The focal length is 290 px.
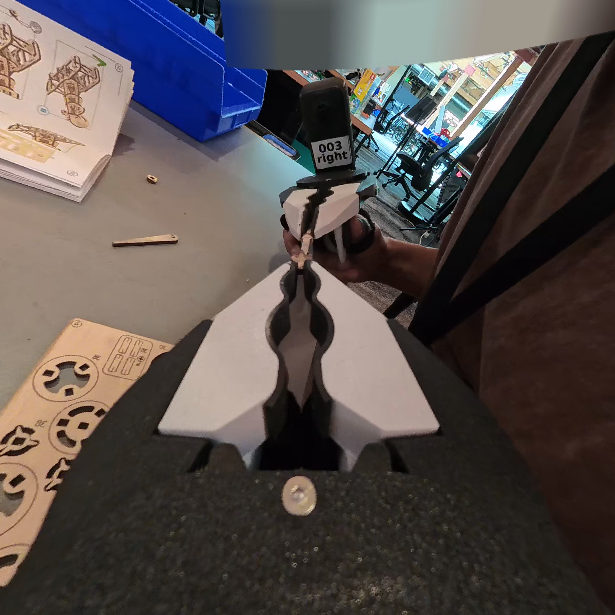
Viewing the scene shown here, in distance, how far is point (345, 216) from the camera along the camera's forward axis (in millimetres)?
211

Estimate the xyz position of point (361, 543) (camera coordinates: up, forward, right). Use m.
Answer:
(-0.036, 0.046, 0.008)

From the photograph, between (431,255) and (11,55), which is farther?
(431,255)

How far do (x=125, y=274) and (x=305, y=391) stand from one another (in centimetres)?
15.7

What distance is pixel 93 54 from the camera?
0.815 feet

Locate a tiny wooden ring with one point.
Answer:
(151,179)

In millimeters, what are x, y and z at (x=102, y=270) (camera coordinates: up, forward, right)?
(26, 197, -142)

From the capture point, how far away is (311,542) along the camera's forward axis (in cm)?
4.6

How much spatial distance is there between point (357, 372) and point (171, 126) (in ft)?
1.526

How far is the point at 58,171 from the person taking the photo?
0.212 m

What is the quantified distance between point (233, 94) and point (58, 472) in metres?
0.612

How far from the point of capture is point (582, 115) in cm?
16.6

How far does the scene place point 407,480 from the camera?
0.054 metres

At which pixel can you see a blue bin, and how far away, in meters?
[168, 62], 0.346 meters

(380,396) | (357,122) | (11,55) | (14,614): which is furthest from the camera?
(357,122)

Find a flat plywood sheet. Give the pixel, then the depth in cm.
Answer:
(34, 435), 12.6 cm

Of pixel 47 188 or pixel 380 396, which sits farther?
pixel 47 188

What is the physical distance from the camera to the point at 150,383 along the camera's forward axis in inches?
2.95

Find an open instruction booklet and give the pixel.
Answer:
[42,100]

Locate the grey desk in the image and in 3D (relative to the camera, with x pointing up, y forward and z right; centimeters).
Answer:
(190,286), at (1.8, 22.9, -9.3)

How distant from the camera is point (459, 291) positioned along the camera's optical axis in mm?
247

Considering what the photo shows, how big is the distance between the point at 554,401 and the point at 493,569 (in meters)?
0.160
